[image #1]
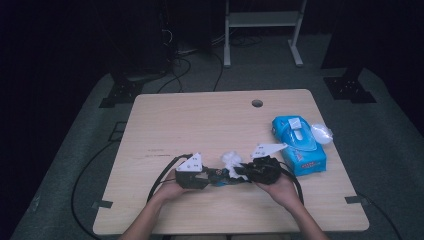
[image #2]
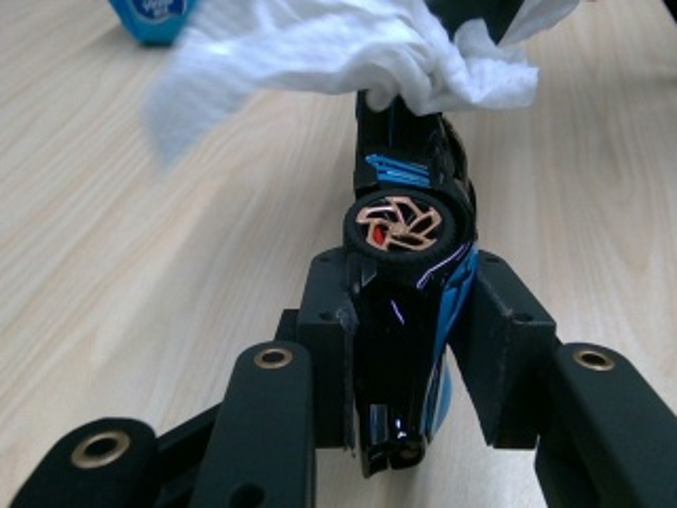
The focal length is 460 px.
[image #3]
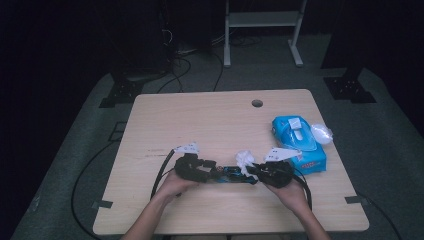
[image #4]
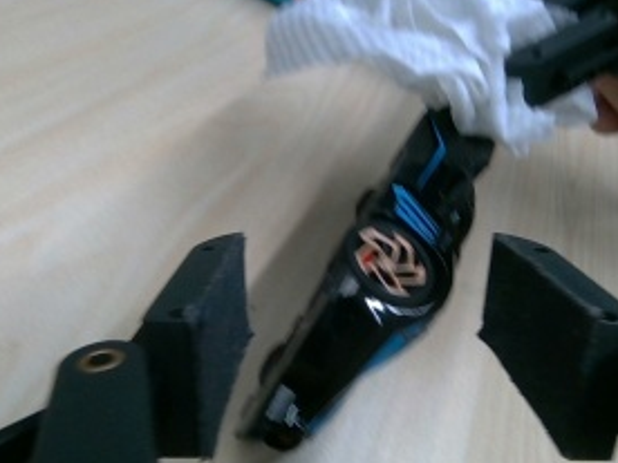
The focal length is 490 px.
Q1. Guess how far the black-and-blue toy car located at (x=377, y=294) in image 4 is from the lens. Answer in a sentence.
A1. The black-and-blue toy car located at (x=377, y=294) in image 4 lies at roughly 8.1 cm from the camera.

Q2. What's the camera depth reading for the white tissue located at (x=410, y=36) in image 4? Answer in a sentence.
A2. In camera coordinates, the white tissue located at (x=410, y=36) in image 4 has a depth of 13.9 cm.

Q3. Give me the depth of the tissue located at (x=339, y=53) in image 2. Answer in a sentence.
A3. The tissue located at (x=339, y=53) in image 2 has a depth from the camera of 9.4 cm.

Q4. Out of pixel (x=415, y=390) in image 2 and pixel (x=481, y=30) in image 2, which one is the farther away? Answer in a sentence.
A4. Between pixel (x=415, y=390) in image 2 and pixel (x=481, y=30) in image 2, the one lying at greater depth is pixel (x=481, y=30) in image 2.

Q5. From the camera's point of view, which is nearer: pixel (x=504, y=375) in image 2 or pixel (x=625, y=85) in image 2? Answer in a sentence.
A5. For pixel (x=504, y=375) in image 2 versus pixel (x=625, y=85) in image 2, closer to the camera is pixel (x=504, y=375) in image 2.

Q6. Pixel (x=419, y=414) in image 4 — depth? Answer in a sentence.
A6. Pixel (x=419, y=414) in image 4 lies at roughly 15.8 cm from the camera.

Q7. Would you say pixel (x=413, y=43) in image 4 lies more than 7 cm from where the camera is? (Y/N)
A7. Y.

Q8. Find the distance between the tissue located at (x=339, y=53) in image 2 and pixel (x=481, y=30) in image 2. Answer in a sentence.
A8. Measured in 3D, the distance from the tissue located at (x=339, y=53) in image 2 to pixel (x=481, y=30) in image 2 is 3.4 cm.

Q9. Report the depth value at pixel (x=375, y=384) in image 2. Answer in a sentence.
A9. The scene depth at pixel (x=375, y=384) in image 2 is 8.1 cm.

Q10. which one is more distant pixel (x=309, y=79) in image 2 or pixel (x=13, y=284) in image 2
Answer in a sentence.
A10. Of pixel (x=309, y=79) in image 2 and pixel (x=13, y=284) in image 2, the camera is farther from pixel (x=13, y=284) in image 2.

